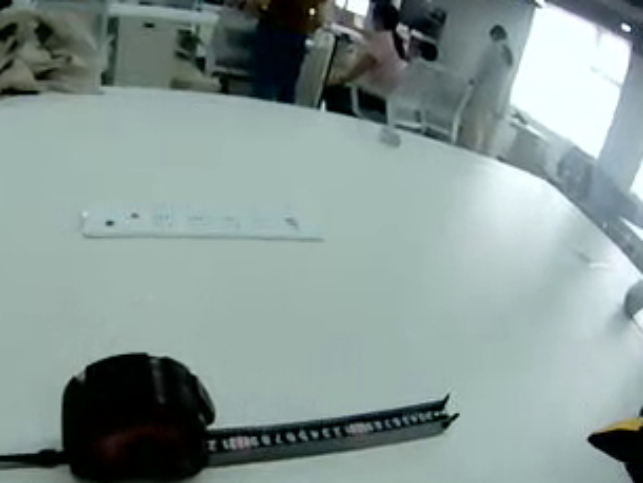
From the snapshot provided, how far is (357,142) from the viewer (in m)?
1.035

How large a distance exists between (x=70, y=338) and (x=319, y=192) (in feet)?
1.529

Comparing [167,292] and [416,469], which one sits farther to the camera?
[167,292]

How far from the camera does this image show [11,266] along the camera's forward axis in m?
0.343

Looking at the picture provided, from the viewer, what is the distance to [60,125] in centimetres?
63.9

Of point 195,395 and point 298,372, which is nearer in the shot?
point 195,395

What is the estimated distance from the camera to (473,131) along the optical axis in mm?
3748

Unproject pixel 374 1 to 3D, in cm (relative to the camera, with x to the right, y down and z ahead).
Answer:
(59.4, -196.4, 336.1)

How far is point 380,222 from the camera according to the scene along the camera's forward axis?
0.690 meters

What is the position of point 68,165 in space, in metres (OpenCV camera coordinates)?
(-0.332, -0.112, 0.531)

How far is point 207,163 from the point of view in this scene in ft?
2.171

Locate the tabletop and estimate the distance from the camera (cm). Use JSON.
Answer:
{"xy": [148, 275], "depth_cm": 40.3}

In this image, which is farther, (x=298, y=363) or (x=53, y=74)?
(x=53, y=74)

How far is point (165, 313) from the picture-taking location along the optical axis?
36.9cm

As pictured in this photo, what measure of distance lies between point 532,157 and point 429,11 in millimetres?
1917

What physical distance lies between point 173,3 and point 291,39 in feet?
8.775

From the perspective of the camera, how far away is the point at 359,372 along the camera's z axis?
1.310 feet

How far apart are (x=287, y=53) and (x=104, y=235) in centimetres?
266.3
